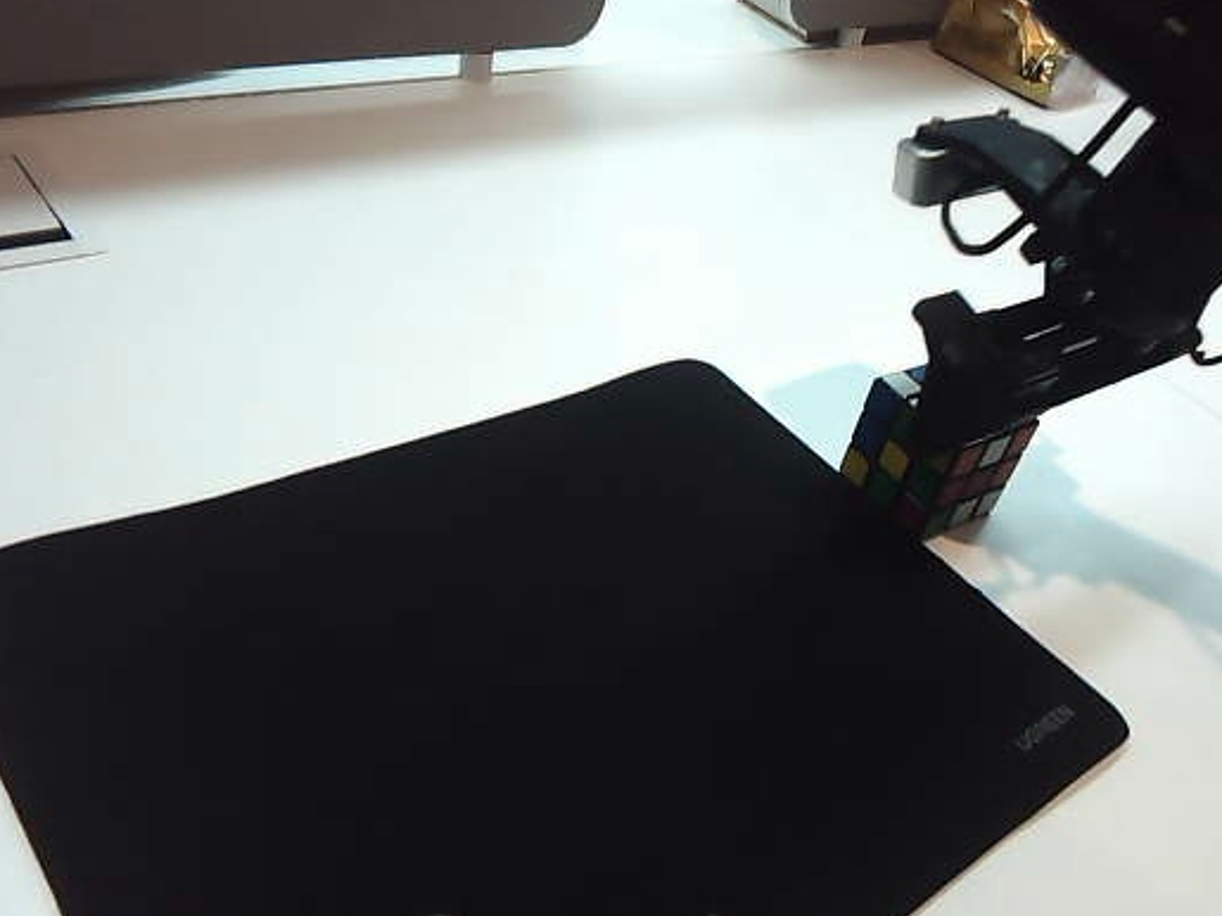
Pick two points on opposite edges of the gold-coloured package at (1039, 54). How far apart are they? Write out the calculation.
Actual size ≈ 15.8 cm
Edges: (950, 7), (1095, 84)
Apparent size = √((1095 - 950)² + (84 - 7)²) = 164 px
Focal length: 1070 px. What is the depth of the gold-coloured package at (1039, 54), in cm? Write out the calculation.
Depth = focal length · actual size / apparent size = 1070 · 15.8 / 164 = 103.1 cm
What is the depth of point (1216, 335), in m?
0.739
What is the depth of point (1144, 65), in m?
0.356
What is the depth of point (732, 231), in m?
0.702
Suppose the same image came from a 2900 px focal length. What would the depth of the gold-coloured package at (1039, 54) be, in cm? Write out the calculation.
Depth = focal length · actual size / apparent size = 2900 · 15.8 / 164 = 279.4 cm
